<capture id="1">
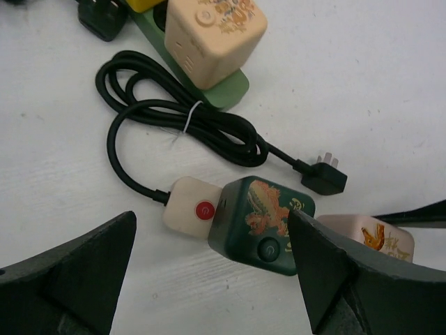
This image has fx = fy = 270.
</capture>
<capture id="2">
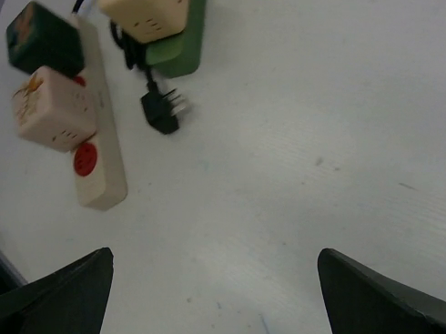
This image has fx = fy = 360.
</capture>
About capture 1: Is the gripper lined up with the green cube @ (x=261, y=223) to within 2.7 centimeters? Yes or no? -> no
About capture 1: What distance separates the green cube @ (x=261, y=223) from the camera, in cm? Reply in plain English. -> About 17.5 centimeters.
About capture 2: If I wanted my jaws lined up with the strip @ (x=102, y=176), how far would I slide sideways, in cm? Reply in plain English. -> Should be 11.5 centimeters left.
